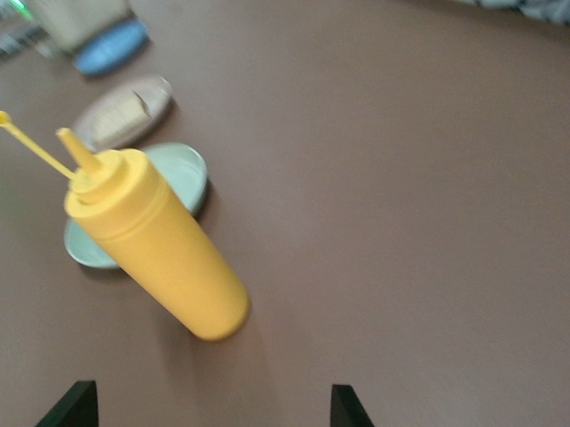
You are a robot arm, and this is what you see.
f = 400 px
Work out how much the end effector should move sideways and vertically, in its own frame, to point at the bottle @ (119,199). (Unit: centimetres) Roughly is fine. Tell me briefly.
It's 6 cm to the left and 8 cm up.
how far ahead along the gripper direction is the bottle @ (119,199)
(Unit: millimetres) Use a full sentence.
In the gripper's forward direction, the gap from the tips to the bottle @ (119,199) measures 73 mm.
